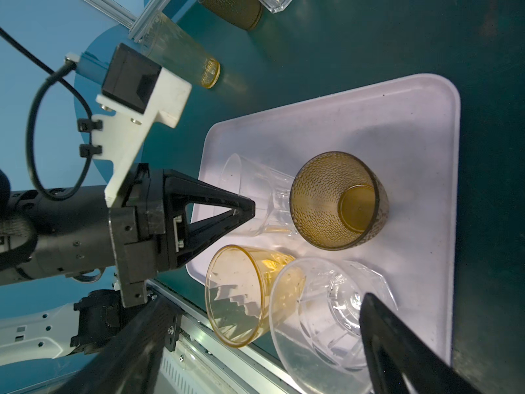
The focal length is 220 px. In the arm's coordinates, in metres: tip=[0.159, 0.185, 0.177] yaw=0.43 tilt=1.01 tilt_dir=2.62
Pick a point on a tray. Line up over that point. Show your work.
Tray: at (393, 122)
Spot straight below the gripper: (370, 276)
Gap right in the image ≈ 0.039 m
Gap up in the image ≈ 0.140 m
Image right, in the arm's axes = (cos(yaw), sin(yaw)) = (cos(0.43), sin(0.43)) = (0.909, 0.417)
Image up, in the arm's axes = (-sin(yaw), cos(yaw)) = (-0.417, 0.909)
Move = gap right · image right + gap up · image up = 0.039 · (0.909, 0.417) + 0.140 · (-0.417, 0.909) = (-0.023, 0.144) m
Target = tip + move = (0.159, 0.185) + (-0.023, 0.144) = (0.136, 0.329) m
Distance to move = √((-0.023)² + 0.144²) = 0.146 m
Lined up before the move (within 0.02 m)? 0.146 ≥ 0.02, so no
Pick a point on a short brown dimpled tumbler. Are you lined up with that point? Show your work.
Short brown dimpled tumbler: at (339, 199)
Spot straight below the gripper: (370, 276)
Gap right in the image ≈ -0.023 m
Gap up in the image ≈ 0.072 m
Image right, in the arm's axes = (cos(yaw), sin(yaw)) = (cos(0.43), sin(0.43)) = (0.909, 0.417)
Image up, in the arm's axes = (-sin(yaw), cos(yaw)) = (-0.417, 0.909)
Move = gap right · image right + gap up · image up = -0.023 · (0.909, 0.417) + 0.072 · (-0.417, 0.909) = (-0.051, 0.056) m
Target = tip + move = (0.159, 0.185) + (-0.051, 0.056) = (0.108, 0.241) m
Distance to move = √((-0.051)² + 0.056²) = 0.076 m
Lined up (within 0.02 m)? 0.076 ≥ 0.02, so no
